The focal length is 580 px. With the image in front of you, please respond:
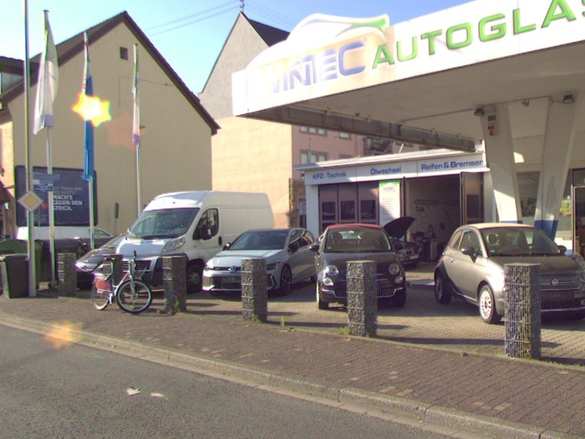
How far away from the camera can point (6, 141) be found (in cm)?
2998

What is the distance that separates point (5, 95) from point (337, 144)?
2279cm

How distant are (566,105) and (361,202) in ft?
41.2

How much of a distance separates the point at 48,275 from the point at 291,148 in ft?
83.6

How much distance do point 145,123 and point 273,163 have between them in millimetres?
11180

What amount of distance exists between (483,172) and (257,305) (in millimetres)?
12399

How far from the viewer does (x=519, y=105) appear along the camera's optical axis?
1221 cm

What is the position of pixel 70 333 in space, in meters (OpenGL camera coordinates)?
(-3.52, -1.78, -9.82)

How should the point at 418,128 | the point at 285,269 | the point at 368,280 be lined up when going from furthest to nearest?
the point at 418,128 → the point at 285,269 → the point at 368,280

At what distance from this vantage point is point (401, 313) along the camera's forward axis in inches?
385

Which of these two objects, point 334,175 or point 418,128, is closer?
point 418,128

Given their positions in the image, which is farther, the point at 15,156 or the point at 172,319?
the point at 15,156

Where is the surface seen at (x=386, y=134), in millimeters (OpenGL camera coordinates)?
(2437, 2120, -14697)

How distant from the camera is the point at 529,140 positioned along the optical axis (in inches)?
654

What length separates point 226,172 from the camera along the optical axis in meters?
47.0

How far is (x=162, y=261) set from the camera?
1338cm

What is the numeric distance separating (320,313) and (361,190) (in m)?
13.6

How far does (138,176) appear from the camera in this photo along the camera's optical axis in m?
33.6

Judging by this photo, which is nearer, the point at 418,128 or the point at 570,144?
the point at 570,144

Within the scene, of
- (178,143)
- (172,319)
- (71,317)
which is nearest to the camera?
(172,319)

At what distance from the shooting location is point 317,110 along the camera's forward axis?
40.0 feet

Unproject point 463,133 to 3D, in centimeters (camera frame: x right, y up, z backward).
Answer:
(481, 235, -1579)

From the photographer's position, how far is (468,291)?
31.3ft
